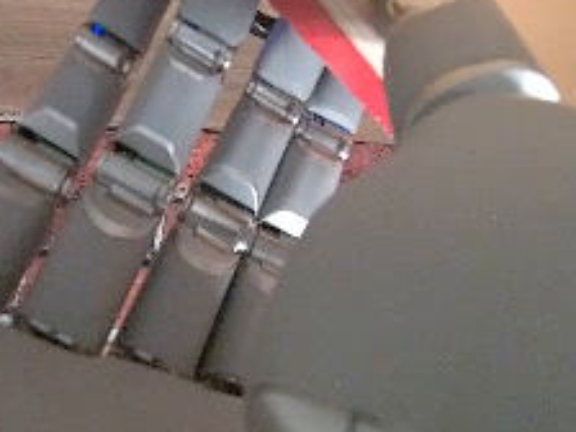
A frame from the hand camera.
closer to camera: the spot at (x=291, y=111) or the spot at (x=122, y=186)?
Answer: spot at (x=122, y=186)
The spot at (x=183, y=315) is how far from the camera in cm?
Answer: 10.9
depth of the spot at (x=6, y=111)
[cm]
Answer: 58.8
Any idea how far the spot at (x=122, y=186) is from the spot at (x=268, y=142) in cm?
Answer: 3.6
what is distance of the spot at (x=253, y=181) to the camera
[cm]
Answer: 12.2
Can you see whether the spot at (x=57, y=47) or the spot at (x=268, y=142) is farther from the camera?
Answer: spot at (x=57, y=47)
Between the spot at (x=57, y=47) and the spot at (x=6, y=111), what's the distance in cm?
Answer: 17.9
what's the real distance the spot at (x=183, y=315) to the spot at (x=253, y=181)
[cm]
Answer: 3.1
